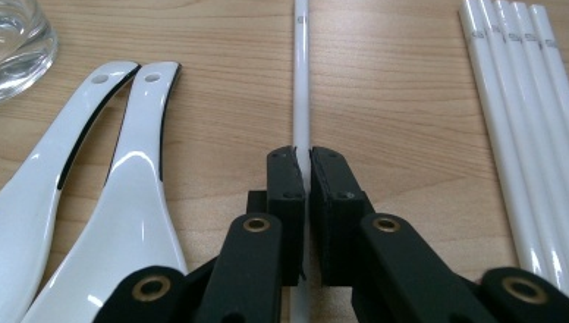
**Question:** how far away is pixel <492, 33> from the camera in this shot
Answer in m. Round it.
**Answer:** Roughly 0.16m.

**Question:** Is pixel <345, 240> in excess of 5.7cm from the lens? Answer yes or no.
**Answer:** Yes

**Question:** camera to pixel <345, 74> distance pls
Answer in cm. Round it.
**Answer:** It's 15cm away.

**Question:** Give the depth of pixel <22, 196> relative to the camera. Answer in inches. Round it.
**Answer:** I'd estimate 4in.

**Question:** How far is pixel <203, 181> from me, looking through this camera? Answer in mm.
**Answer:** It's about 116mm away.

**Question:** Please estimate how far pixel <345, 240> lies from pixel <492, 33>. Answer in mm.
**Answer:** Roughly 144mm in a straight line.

